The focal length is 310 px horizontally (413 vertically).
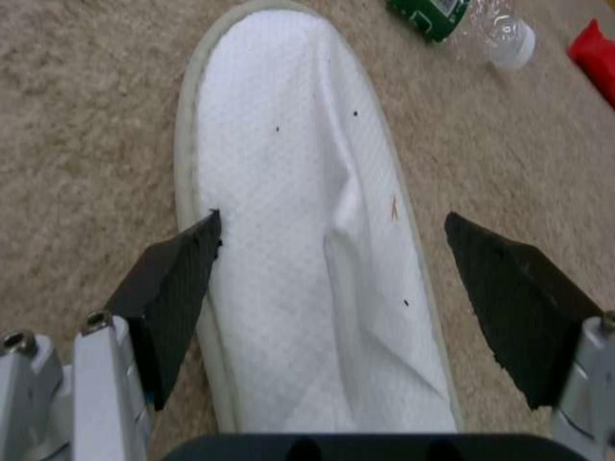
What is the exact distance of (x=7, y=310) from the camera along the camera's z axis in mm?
92

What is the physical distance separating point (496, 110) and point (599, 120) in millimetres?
215

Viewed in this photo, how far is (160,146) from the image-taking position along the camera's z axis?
0.128m

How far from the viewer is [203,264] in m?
0.109

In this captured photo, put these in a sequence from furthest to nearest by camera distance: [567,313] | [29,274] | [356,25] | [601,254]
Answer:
[601,254]
[356,25]
[29,274]
[567,313]

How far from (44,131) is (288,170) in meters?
0.092

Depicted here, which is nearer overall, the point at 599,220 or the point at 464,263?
the point at 464,263

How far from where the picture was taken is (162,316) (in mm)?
82

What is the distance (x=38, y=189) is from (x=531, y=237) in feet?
0.931

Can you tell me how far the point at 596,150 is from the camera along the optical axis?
33.5 centimetres

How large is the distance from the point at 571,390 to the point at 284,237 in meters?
0.094

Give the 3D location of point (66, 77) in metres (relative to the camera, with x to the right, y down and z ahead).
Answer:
(-0.095, -0.045, 0.121)

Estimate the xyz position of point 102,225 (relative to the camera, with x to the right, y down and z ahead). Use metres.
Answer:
(-0.074, -0.001, 0.110)

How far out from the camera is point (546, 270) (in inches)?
3.49

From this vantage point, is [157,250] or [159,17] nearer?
[157,250]

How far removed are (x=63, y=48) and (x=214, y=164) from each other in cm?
6.7

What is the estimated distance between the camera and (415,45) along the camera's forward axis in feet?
0.797

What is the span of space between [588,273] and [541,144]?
0.307 feet

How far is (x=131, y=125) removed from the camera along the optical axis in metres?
0.126

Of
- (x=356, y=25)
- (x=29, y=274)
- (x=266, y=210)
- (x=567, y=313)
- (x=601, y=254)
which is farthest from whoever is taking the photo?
(x=601, y=254)

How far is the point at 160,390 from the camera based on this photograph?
0.080 metres

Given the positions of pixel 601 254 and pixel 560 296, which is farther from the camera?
pixel 601 254

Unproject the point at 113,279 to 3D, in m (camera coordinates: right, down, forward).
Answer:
(-0.068, 0.013, 0.106)
